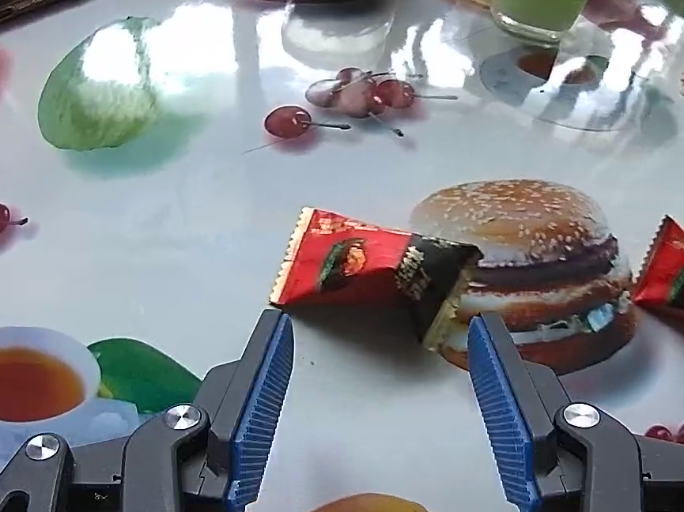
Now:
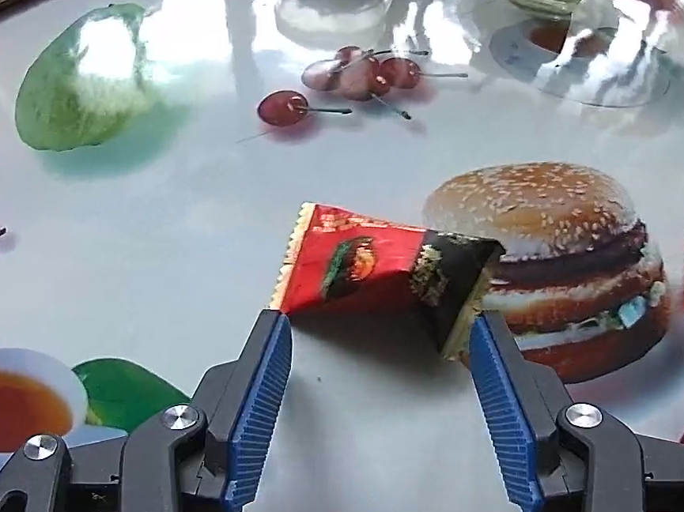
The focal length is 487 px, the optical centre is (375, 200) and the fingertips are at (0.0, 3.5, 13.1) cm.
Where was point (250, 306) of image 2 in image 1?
[252, 302]
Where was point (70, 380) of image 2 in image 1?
[85, 357]
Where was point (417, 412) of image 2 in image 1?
[401, 398]
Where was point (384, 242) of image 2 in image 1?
[374, 243]
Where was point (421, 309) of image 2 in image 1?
[405, 302]
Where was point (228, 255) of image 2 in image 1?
[234, 251]
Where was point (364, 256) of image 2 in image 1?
[356, 255]
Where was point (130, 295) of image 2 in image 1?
[143, 283]
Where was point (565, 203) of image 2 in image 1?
[542, 217]
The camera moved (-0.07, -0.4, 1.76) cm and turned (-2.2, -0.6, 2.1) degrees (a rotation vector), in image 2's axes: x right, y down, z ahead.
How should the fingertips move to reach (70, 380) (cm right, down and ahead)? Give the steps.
Same point in image 1: (85, 357)
Lens distortion: too large to triangulate
Depth ≈ 11.3 cm
Right of the camera ≈ -8.8 cm
Down from the camera ≈ 5.2 cm
Offset = (right, down, depth) - fingertips = (-8.8, 5.2, 11.3) - (0.0, 3.5, 13.1) = (-8.8, 1.7, -1.8) cm
If I closed now, would that point be between the fingertips? no
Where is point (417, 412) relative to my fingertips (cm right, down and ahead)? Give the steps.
Same point in image 1: (401, 398)
Lens distortion: too large to triangulate
Depth ≈ 12.4 cm
Right of the camera ≈ 1.1 cm
Down from the camera ≈ 5.8 cm
Offset = (right, down, depth) - fingertips = (1.1, 5.8, 12.4) - (0.0, 3.5, 13.1) = (1.1, 2.3, -0.7) cm
If I closed now, would that point be between the fingertips? no
